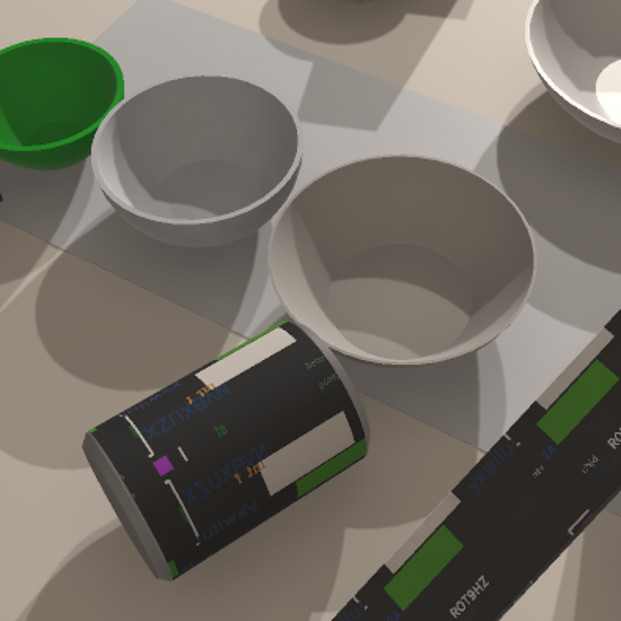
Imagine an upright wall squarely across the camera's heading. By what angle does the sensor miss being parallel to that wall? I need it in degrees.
54
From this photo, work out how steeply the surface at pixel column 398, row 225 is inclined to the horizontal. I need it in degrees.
49
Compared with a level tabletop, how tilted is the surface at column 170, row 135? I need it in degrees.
55
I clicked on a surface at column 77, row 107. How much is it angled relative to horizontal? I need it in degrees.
47
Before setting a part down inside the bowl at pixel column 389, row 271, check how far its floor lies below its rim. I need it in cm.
4.1
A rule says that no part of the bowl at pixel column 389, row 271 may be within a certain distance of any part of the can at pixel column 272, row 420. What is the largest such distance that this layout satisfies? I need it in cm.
0.4
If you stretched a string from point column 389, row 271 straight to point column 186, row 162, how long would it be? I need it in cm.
14.3
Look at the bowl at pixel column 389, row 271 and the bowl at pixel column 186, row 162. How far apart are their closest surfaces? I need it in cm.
0.5
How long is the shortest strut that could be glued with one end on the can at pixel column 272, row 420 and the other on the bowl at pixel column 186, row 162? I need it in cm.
7.0
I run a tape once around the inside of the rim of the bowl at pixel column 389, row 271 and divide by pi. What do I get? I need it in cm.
13.3
